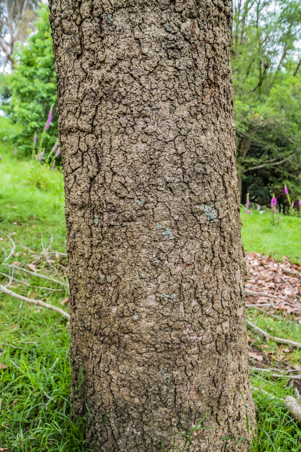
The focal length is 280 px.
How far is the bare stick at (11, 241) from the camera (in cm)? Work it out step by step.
Edges: (1, 230), (5, 262)
Actual size ≈ 37.1 cm
Size in the image = √((5 - 1)² + (262 - 230)²) = 32 px
Depth = focal length × actual size / size in the image = 280 × 37.1 / 32 = 324.6 cm
